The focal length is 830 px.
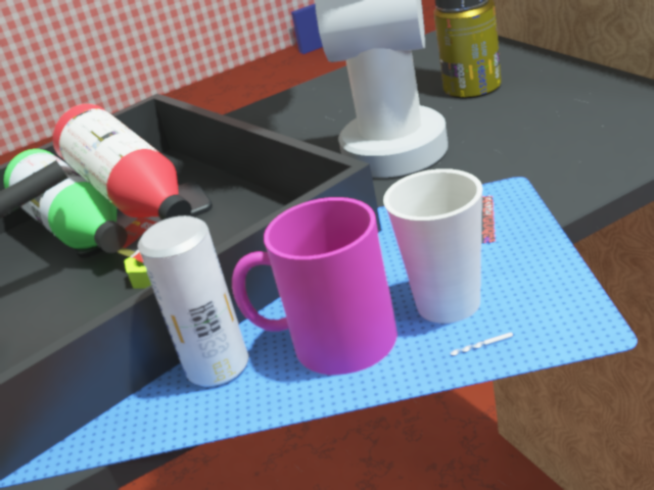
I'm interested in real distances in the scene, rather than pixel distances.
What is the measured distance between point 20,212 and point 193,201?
0.718ft

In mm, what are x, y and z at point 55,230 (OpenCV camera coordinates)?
(-278, -15, 850)

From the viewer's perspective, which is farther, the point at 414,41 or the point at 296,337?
the point at 414,41

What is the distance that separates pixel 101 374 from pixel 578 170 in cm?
50.6

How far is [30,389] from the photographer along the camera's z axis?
24.30 inches

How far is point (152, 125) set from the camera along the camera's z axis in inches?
41.62

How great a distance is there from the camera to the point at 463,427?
181.7cm

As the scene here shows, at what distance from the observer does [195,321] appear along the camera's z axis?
0.629 meters

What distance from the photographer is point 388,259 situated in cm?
77.3

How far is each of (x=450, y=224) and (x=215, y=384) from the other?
0.226 m

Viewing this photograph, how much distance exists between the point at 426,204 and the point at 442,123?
264mm

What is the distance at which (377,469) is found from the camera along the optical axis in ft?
5.788

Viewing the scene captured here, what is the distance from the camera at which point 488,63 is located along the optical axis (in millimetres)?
1021

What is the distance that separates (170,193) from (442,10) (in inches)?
16.81

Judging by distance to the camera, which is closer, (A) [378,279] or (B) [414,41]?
(A) [378,279]

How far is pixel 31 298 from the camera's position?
83.4 cm

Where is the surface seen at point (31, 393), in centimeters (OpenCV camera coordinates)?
(-22.1, 11.1, 61.9)

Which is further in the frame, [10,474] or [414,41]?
[414,41]

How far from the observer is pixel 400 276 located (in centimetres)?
74.7

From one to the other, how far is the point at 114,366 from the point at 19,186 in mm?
231

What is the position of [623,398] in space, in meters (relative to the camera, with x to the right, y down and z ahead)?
(0.473, 0.245, 1.319)
